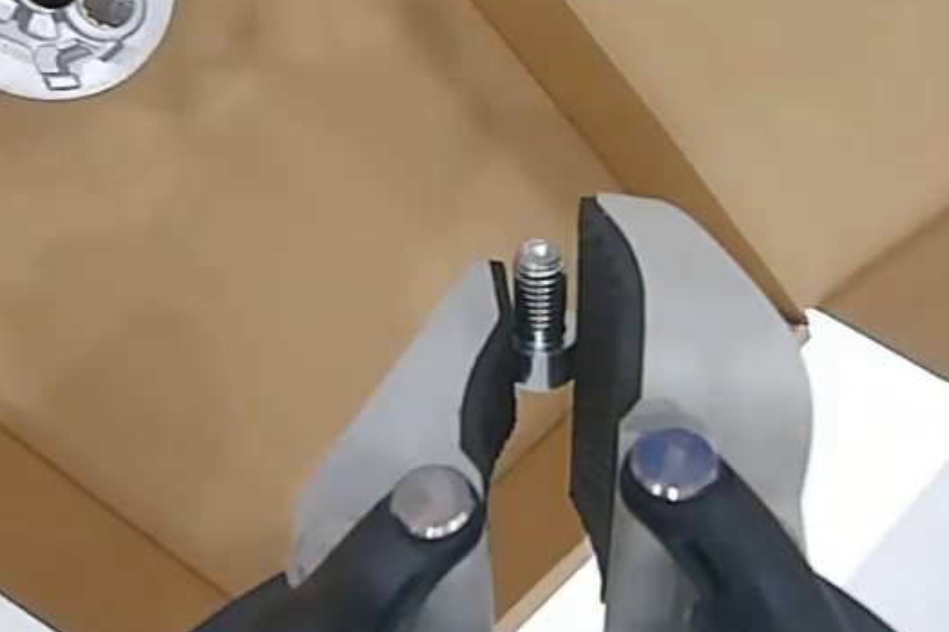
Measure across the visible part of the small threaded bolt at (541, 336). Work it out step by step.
Real span ≈ 2.0 cm
Edges: (537, 239), (544, 391)
Apparent span = √((544 - 537)² + (391 - 239)²) = 152 px
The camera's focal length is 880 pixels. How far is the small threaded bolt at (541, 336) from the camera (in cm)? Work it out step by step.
Depth = focal length · real span / apparent span = 880 · 2.0 / 152 = 11.6 cm
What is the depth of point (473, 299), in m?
0.112
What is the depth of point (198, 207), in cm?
27.0
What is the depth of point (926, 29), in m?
0.240
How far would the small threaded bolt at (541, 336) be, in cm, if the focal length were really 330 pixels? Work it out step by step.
Depth = focal length · real span / apparent span = 330 · 2.0 / 152 = 4.3 cm
